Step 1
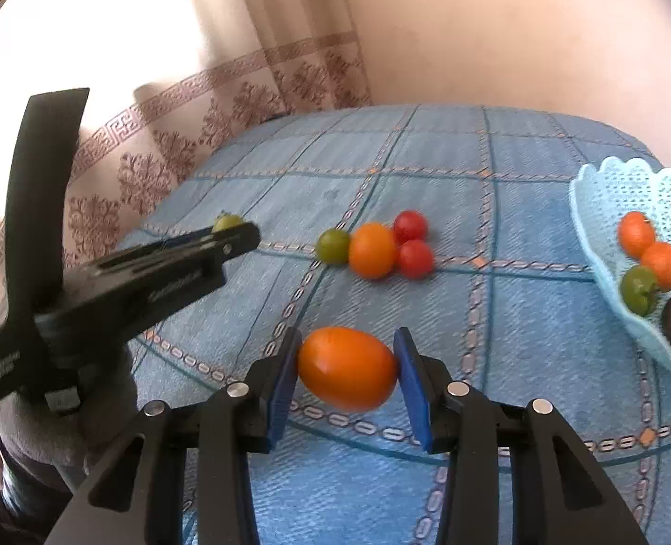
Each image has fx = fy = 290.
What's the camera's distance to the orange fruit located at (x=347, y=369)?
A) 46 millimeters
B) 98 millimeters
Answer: B
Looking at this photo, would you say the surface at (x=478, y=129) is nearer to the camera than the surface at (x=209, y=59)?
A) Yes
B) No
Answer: A
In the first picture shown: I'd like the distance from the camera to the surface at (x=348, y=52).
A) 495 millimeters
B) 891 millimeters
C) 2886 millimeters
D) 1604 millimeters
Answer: B
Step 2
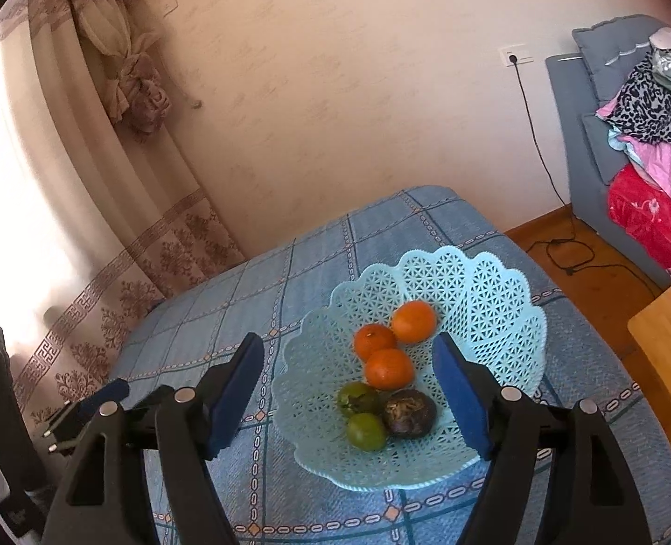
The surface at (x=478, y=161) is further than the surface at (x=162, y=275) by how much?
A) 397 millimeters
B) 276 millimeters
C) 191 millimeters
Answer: B
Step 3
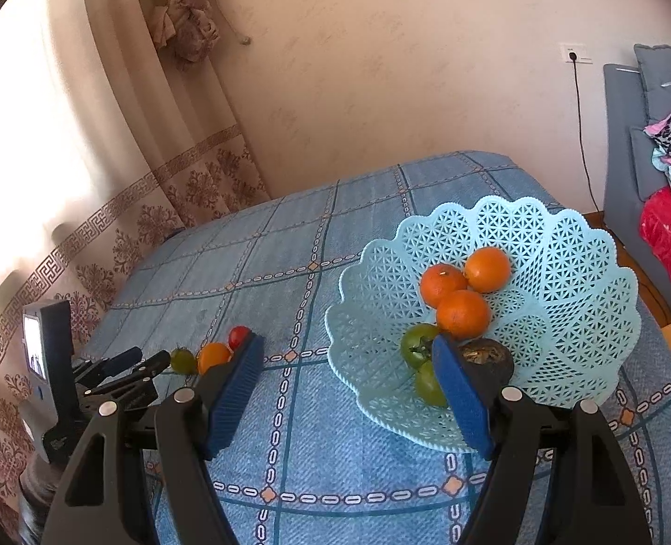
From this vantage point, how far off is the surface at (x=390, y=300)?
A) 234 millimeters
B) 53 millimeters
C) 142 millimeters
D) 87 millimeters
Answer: A
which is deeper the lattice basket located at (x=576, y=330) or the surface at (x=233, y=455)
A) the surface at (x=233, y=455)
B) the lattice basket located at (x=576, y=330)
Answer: A
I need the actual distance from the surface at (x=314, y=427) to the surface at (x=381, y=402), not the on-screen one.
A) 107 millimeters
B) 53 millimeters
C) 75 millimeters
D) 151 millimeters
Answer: C
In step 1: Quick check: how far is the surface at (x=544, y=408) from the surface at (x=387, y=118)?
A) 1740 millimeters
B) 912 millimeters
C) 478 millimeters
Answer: C
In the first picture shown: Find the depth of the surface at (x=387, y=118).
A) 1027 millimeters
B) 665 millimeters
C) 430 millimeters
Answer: C
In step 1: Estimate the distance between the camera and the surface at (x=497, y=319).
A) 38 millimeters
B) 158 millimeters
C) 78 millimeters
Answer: B
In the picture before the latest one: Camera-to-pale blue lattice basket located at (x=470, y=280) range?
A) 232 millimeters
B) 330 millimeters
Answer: A
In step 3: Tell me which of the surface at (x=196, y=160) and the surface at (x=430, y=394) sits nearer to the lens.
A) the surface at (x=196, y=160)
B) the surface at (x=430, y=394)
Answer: B
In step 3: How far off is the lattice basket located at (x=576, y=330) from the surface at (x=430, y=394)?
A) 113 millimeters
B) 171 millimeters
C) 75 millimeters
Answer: A
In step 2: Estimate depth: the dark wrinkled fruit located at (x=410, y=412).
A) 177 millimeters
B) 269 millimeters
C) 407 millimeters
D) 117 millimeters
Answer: A
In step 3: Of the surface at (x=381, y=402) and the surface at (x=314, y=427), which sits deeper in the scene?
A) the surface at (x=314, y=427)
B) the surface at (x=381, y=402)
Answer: A
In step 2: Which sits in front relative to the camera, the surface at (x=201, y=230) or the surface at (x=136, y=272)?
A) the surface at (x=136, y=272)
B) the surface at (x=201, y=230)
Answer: A
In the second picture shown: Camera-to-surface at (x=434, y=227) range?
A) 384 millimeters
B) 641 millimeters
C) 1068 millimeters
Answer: A
